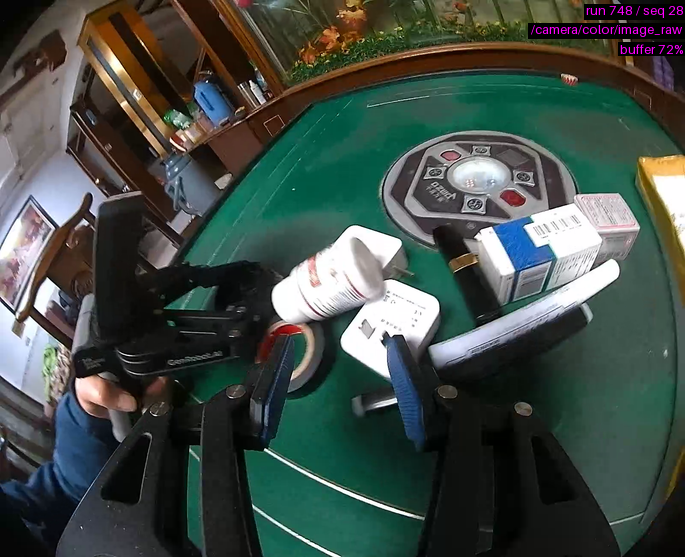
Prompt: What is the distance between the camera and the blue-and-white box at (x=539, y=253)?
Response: I'd estimate 4.3 inches.

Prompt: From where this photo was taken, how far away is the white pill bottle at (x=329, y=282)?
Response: Maybe 5.6 inches.

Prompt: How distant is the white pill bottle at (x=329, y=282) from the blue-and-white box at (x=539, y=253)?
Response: Roughly 4.6 inches.

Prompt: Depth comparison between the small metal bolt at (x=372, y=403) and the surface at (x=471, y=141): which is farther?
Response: The surface at (x=471, y=141) is more distant.

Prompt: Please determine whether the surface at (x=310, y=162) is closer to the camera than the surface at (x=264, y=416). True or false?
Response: false

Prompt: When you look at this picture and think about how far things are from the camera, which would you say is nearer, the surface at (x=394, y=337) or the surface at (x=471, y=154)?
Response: The surface at (x=394, y=337) is closer to the camera.

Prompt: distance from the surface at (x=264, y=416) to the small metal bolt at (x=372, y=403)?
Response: 2.8 inches or so.

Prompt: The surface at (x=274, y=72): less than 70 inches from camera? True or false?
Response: true

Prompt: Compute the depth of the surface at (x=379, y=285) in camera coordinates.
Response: I'd say 5.7 inches.

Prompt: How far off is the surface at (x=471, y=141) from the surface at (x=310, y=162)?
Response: The distance is about 8.8 inches.

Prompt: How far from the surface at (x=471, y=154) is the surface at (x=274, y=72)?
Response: ~55.5 inches

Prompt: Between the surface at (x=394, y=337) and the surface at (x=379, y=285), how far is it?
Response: 1.5 inches or so.

